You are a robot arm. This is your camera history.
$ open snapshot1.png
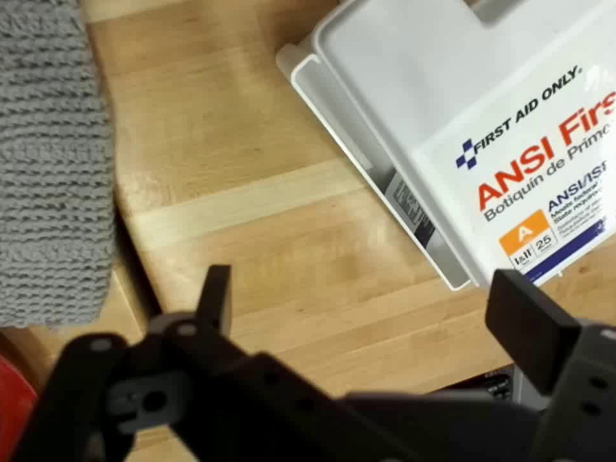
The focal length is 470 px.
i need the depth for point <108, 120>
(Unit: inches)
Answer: approximately 8.9 in
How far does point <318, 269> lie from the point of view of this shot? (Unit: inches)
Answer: approximately 13.6 in
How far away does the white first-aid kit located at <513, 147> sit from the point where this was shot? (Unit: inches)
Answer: approximately 9.8 in
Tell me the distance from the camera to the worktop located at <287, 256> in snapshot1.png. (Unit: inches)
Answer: approximately 12.9 in
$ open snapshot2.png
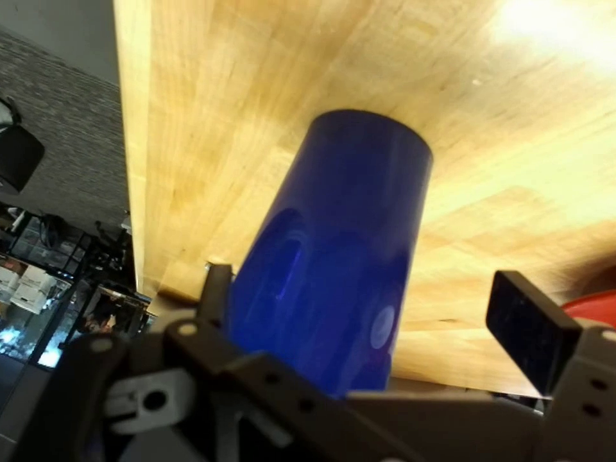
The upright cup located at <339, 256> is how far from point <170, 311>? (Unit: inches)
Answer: approximately 37.7 in
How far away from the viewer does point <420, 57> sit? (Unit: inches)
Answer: approximately 6.9 in
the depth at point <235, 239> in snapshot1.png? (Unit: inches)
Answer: approximately 12.0 in
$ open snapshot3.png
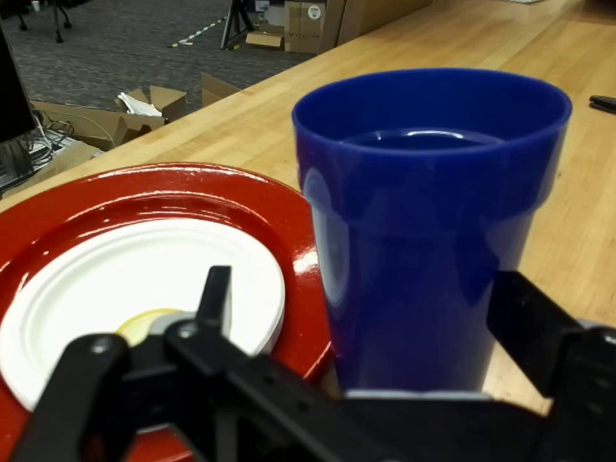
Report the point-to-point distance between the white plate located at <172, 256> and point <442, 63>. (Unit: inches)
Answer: approximately 22.4 in
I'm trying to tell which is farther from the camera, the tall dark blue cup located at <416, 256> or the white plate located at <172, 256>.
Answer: the white plate
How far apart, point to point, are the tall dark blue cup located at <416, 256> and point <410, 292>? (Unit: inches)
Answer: approximately 0.6 in
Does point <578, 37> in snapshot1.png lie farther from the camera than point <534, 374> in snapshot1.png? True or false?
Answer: true
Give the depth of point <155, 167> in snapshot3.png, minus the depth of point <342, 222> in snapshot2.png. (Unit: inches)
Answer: 7.2 in
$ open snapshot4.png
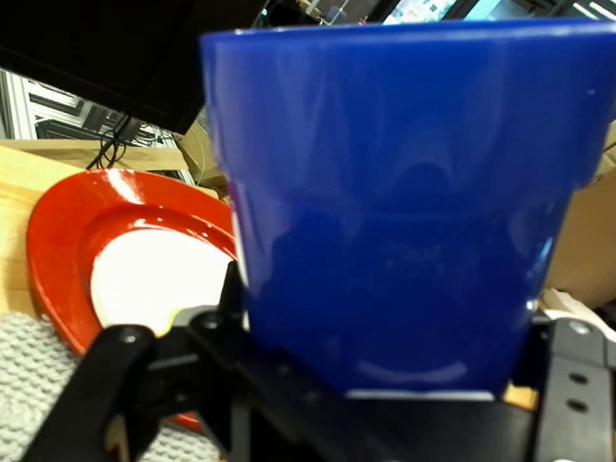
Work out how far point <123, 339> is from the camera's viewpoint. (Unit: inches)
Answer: approximately 4.1 in
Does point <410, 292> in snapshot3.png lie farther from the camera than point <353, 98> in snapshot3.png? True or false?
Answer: false
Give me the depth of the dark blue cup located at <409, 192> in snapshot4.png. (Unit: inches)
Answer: approximately 3.1 in
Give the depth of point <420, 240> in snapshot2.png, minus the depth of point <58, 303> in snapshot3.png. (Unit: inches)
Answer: 2.4 in
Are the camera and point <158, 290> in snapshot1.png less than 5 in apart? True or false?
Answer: false
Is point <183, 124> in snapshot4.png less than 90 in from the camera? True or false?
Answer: true
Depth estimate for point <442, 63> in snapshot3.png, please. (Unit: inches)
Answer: approximately 28.1 in
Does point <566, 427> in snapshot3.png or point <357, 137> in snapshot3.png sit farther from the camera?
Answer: point <357, 137> in snapshot3.png
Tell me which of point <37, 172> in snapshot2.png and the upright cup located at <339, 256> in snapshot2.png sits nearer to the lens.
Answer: the upright cup located at <339, 256> in snapshot2.png
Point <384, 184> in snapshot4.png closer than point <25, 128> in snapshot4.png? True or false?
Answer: true
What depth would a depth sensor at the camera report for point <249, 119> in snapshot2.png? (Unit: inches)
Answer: approximately 10.1 in
